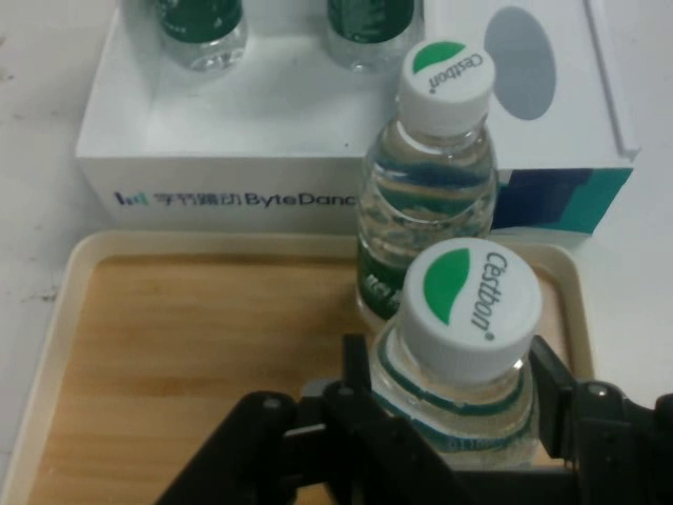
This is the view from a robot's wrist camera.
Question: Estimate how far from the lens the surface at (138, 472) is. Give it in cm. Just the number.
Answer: 33.9

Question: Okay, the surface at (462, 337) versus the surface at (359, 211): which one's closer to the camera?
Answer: surface at (462, 337)

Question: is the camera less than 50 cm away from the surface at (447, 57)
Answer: yes

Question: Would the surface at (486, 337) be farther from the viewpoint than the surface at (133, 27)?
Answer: no

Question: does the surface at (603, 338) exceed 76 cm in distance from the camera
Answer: no

